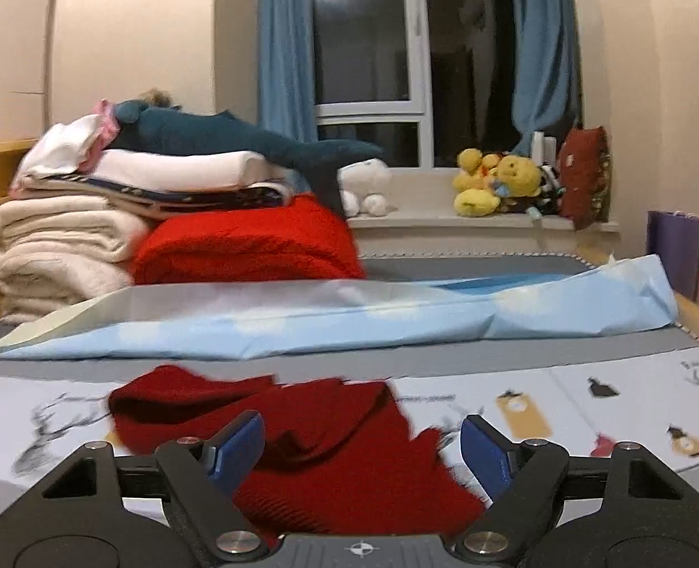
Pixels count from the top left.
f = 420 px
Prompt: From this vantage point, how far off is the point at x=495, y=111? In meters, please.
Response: That's 2.072 m.

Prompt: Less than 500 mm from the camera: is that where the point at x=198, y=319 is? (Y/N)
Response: N

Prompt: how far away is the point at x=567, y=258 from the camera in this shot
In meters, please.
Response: Close to 1.397 m.

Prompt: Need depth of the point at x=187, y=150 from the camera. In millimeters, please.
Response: 1105 mm or so.

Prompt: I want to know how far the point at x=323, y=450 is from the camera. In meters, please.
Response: I'd estimate 0.393 m.

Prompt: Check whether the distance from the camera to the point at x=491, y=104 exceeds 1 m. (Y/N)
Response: Y

